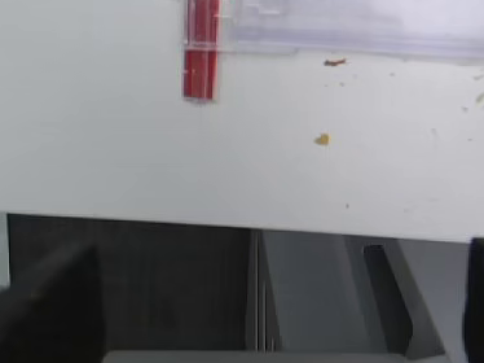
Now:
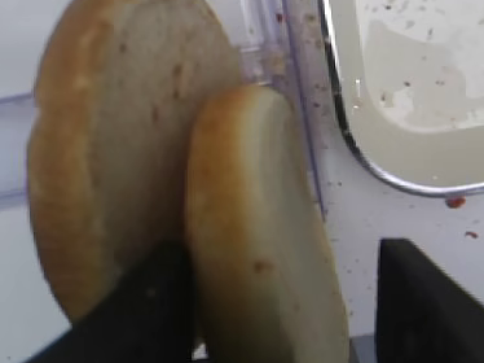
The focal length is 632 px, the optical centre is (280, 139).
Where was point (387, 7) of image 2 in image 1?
out of view
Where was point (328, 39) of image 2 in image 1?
out of view
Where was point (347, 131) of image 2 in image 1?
out of view
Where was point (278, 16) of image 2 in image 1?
out of view
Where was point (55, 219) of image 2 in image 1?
out of view
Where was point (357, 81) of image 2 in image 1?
out of view
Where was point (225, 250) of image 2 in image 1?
out of view
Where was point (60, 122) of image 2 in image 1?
out of view
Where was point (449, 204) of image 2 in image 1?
out of view
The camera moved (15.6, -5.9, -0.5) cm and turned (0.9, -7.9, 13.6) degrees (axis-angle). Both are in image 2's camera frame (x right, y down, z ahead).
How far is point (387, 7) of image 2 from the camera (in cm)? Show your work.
Same point in image 1: out of view, so can't triangulate
Depth by eye ≈ 18.2 cm
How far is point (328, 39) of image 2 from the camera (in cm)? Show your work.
Same point in image 1: out of view, so can't triangulate
Depth by eye ≈ 16.7 cm
